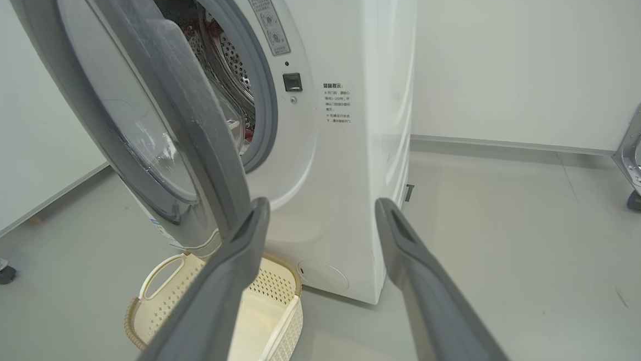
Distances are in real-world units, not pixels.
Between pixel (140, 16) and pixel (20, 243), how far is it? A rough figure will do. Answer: Just about 123 centimeters.
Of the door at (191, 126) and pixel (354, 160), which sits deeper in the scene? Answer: Pixel (354, 160) is the farther one.
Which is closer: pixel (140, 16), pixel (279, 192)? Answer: Pixel (140, 16) is the nearer one.
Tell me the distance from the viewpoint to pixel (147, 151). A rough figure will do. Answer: I'd estimate 49 centimeters.
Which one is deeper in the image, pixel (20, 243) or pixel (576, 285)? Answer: That would be pixel (20, 243).
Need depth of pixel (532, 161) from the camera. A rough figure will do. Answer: 90 centimeters.
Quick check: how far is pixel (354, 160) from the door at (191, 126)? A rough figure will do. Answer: Best guess: 20 centimeters.
